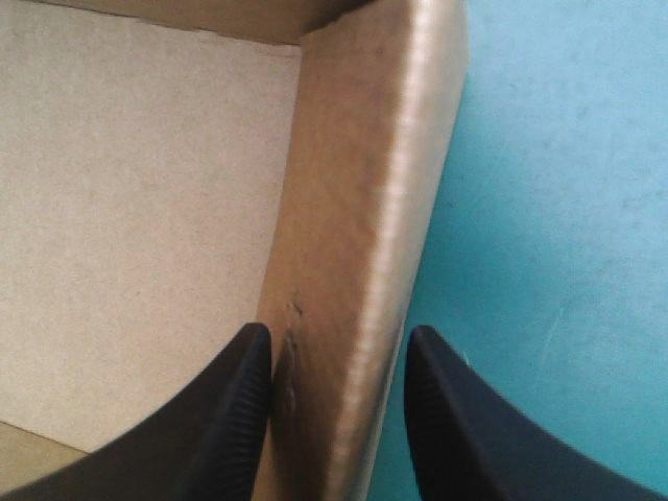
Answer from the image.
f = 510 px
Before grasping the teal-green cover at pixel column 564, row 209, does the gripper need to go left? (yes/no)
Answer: no
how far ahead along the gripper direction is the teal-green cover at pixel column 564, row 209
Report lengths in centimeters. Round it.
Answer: approx. 5 cm
